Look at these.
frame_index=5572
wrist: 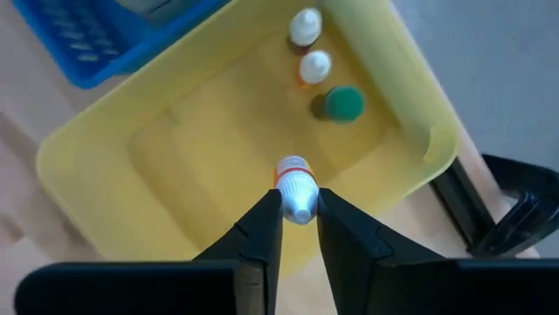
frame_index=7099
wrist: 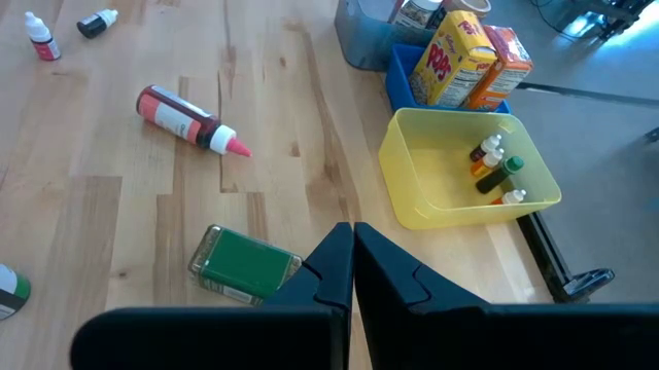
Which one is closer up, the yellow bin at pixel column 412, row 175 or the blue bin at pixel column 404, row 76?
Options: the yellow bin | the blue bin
the yellow bin
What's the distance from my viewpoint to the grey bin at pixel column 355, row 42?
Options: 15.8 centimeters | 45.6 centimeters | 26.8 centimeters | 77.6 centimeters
45.6 centimeters
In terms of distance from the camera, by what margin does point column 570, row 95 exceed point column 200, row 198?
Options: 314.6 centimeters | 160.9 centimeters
160.9 centimeters
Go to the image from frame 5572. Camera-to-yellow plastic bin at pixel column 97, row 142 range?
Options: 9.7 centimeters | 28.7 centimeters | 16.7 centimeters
16.7 centimeters
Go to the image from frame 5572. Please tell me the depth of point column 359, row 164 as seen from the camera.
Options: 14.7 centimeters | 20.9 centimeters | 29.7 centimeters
20.9 centimeters
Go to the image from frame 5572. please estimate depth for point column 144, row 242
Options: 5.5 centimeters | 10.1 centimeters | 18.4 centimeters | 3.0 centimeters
18.4 centimeters
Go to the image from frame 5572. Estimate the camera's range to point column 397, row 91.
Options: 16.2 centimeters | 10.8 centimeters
16.2 centimeters
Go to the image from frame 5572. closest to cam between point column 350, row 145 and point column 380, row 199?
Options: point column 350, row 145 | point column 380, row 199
point column 380, row 199
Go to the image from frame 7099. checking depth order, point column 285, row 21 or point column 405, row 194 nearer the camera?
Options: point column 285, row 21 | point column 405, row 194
point column 405, row 194
